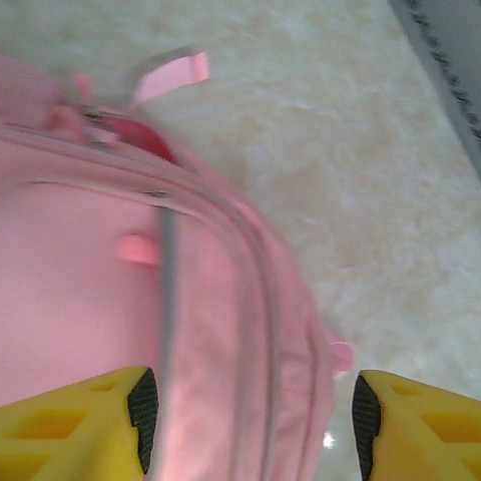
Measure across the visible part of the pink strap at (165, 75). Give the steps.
Actual size ≈ 3.5 cm
Endpoints: (158, 56), (171, 89)
Size in pixels = sqrt((171 - 158)^2 + (89 - 56)^2) = 35 px
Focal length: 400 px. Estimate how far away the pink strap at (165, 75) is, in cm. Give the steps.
Distance from the camera = focal length * actual size / size in pixels = 400 * 3.5 / 35 = 40.0 cm
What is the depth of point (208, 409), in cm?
21.0
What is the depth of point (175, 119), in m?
0.36
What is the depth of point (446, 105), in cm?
49.9
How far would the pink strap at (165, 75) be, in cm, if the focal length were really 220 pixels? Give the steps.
Distance from the camera = focal length * actual size / size in pixels = 220 * 3.5 / 35 = 22.0 cm
